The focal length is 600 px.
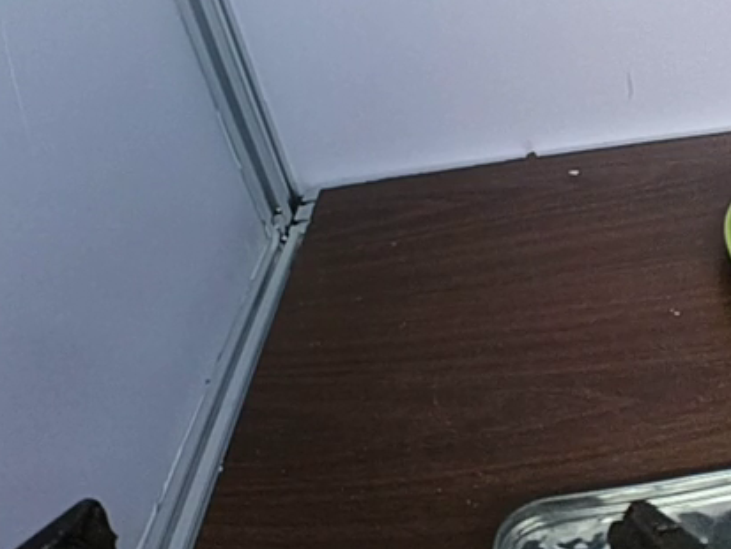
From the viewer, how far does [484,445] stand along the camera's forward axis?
0.259 metres

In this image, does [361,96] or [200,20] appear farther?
[361,96]

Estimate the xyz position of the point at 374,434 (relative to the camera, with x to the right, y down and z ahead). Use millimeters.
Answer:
(4, 77, 280)

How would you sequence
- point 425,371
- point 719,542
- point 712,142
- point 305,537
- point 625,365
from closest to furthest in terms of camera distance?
point 719,542 → point 305,537 → point 625,365 → point 425,371 → point 712,142

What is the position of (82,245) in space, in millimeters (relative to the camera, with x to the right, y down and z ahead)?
(-149, -14, 289)

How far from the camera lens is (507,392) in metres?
0.279

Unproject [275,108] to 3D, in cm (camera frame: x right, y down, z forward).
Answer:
(-7.7, -14.1, 49.2)

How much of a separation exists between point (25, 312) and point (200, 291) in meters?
0.162

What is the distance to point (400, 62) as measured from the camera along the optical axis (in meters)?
0.453

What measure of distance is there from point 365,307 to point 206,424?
120 millimetres

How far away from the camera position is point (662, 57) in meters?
0.412

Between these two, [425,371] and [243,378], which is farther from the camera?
[243,378]

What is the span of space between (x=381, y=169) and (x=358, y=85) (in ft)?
0.257

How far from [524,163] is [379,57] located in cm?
14.2

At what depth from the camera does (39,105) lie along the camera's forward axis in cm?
26.3

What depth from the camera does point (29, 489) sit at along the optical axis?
0.735 feet

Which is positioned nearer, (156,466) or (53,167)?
(53,167)

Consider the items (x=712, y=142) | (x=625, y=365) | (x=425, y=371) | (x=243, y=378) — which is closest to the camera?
(x=625, y=365)

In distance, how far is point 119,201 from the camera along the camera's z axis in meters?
0.326

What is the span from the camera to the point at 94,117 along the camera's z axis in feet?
1.005

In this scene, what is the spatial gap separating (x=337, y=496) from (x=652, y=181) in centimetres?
29.7

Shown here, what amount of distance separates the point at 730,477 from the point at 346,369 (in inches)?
7.89

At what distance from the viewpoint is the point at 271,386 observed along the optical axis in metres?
0.324
